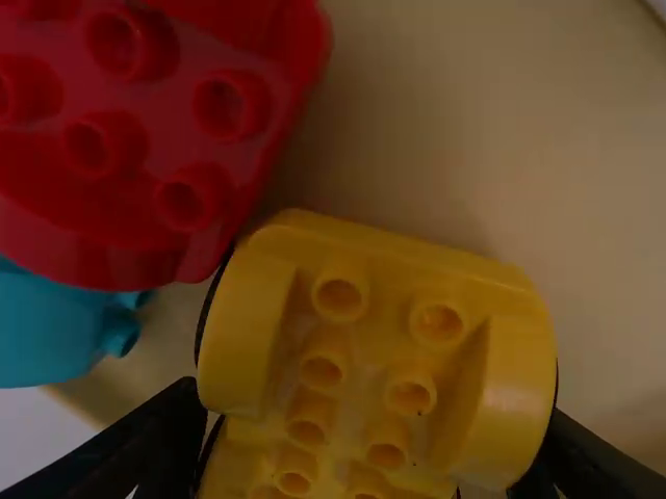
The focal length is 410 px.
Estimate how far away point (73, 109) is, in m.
0.06
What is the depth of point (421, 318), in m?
0.07
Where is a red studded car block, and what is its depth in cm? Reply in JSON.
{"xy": [149, 113], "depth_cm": 6.3}
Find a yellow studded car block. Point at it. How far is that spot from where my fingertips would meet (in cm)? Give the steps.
Where the fingertips would meet: at (343, 400), depth ~ 9.5 cm
Yellow studded car block: at (378, 364), depth ~ 6.9 cm
Ahead = object depth - fingertip depth = 6.9 - 9.5 = -2.6 cm
Right of the fingertips ~ 0.6 cm
Down from the fingertips ~ -1.6 cm
Distance = sqrt(ahead**2 + right**2 + down**2) = sqrt((-2.6)**2 + 0.6**2 + (-1.6)**2) = 3.1 cm
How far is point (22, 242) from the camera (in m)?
0.07
